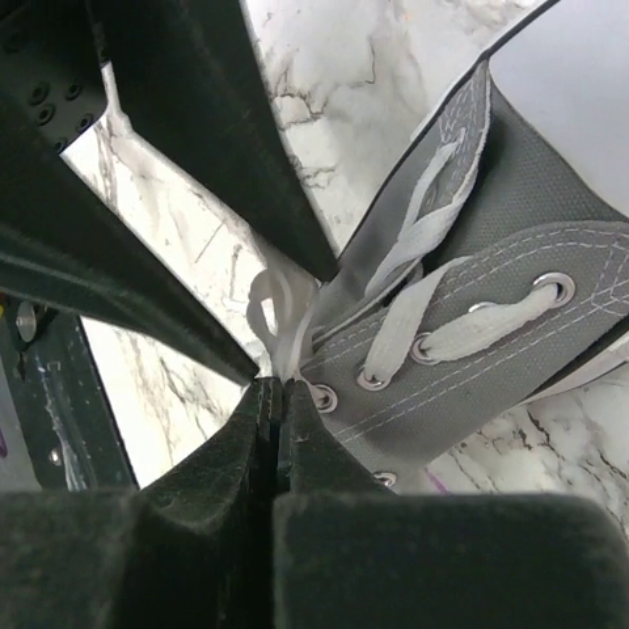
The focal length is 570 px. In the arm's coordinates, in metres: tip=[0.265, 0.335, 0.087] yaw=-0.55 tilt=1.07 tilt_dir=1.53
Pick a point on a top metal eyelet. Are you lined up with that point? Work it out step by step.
Top metal eyelet: at (553, 278)
Where the gripper would land, going straight down: (425, 369)
Gap right in the image ≈ 0.060 m
Gap up in the image ≈ 0.027 m
Image right, in the arm's axes = (cos(yaw), sin(yaw)) = (cos(-0.55), sin(-0.55)) = (0.853, -0.523)
Image up, in the arm's axes = (-sin(yaw), cos(yaw)) = (0.523, 0.853)
Move = gap right * image right + gap up * image up = 0.060 * (0.853, -0.523) + 0.027 * (0.523, 0.853) = (0.065, -0.008) m
Goal = tip + move = (0.265, 0.335) + (0.065, -0.008) = (0.330, 0.327) m
Length of the move = sqrt(0.065^2 + (-0.008)^2) = 0.065 m
Lined up (within 0.02 m)? 0.065 >= 0.02, so no
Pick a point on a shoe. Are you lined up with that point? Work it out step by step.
Shoe: at (612, 169)
Where the gripper would land, going straight down: (425, 369)
Gap right in the image ≈ 0.072 m
Gap up in the image ≈ 0.050 m
Image right, in the arm's axes = (cos(yaw), sin(yaw)) = (cos(-0.55), sin(-0.55)) = (0.853, -0.523)
Image up, in the arm's axes = (-sin(yaw), cos(yaw)) = (0.523, 0.853)
Move = gap right * image right + gap up * image up = 0.072 * (0.853, -0.523) + 0.050 * (0.523, 0.853) = (0.088, 0.005) m
Goal = tip + move = (0.265, 0.335) + (0.088, 0.005) = (0.353, 0.340) m
Length of the move = sqrt(0.088^2 + 0.005^2) = 0.088 m
Lined up (within 0.02 m)? 0.088 >= 0.02, so no
